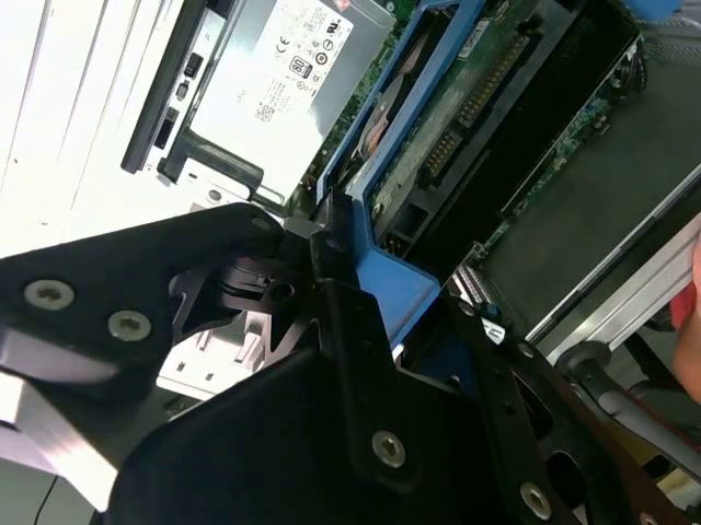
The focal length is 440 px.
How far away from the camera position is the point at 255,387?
73 mm

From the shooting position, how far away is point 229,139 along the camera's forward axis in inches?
10.66

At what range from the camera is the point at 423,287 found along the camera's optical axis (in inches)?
4.95

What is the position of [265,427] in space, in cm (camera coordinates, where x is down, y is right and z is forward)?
(2.6, -1.3, 6.7)

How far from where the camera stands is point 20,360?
0.063m

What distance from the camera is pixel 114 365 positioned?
0.209 feet

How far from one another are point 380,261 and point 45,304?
79mm

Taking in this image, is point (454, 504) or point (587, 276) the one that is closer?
point (454, 504)

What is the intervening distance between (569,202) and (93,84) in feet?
1.499

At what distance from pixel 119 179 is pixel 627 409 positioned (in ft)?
2.177

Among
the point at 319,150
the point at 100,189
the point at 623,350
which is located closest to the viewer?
the point at 319,150

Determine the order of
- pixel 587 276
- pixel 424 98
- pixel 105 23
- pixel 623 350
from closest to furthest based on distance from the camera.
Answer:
pixel 424 98 < pixel 587 276 < pixel 105 23 < pixel 623 350

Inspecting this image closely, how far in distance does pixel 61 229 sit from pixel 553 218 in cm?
51.2

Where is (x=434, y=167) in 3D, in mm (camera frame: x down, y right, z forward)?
(-26, 24, 123)

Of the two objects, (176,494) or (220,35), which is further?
(220,35)

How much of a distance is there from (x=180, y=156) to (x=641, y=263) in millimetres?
341

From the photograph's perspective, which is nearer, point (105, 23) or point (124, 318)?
point (124, 318)

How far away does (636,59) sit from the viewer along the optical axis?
0.351 metres

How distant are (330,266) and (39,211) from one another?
470mm

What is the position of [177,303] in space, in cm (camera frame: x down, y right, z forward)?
(1.0, -3.7, 9.5)

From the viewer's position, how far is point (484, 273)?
49.3 centimetres

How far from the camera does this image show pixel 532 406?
0.110m

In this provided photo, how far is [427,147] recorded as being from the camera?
125mm
